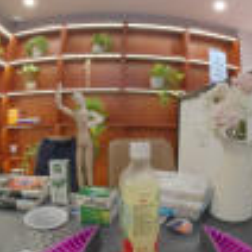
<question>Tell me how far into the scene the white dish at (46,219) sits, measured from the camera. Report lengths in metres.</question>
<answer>0.334 m.</answer>
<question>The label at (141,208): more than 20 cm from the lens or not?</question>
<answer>Yep.</answer>
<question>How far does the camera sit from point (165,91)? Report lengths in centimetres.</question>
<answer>248.1 cm.</answer>
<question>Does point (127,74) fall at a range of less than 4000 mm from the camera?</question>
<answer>Yep.</answer>
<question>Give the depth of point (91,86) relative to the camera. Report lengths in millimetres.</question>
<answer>2564 mm.</answer>
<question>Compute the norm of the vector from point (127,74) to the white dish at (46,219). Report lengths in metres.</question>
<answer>2.404 m.</answer>
